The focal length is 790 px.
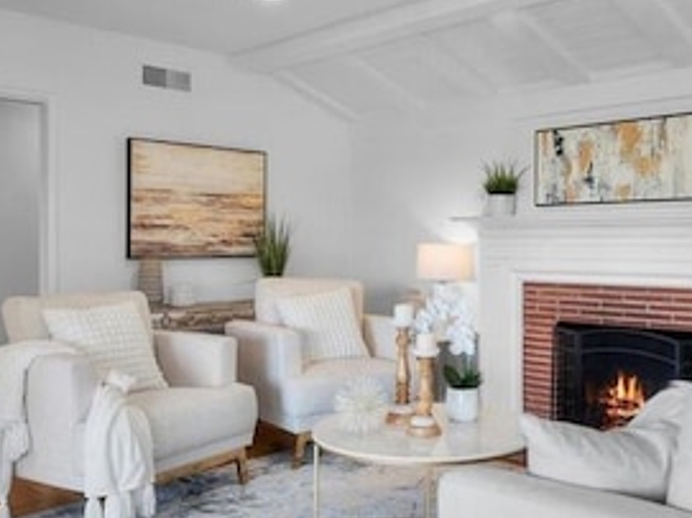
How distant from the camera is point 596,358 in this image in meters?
4.50

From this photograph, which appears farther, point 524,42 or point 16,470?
point 524,42

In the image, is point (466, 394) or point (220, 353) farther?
point (220, 353)

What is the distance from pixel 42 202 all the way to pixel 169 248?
2.53 ft

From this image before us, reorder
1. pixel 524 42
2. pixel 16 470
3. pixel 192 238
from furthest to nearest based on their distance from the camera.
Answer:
pixel 192 238 > pixel 524 42 > pixel 16 470

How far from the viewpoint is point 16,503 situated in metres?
3.81

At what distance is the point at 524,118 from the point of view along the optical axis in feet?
16.1

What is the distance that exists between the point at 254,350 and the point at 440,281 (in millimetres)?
1433

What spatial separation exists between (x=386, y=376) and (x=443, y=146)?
1841 millimetres

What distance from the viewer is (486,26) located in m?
4.43

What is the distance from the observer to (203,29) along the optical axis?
4881 millimetres

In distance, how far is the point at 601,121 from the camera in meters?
4.47

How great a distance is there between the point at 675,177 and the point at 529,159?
39.7 inches

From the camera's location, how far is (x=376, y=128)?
5.90 meters

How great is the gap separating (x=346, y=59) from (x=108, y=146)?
5.17 ft

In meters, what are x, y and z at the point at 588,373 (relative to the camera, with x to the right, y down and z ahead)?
(1.45, 0.68, 4.56)

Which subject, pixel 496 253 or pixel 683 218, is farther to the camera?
pixel 496 253

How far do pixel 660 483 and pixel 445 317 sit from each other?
1634 mm

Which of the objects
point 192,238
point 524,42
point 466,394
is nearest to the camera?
point 466,394

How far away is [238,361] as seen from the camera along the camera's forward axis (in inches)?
181

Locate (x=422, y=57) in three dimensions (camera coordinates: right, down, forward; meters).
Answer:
(0.50, -1.28, 4.97)

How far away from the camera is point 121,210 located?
502cm

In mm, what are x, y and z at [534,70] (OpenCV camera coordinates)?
(1150, -1141, 4646)
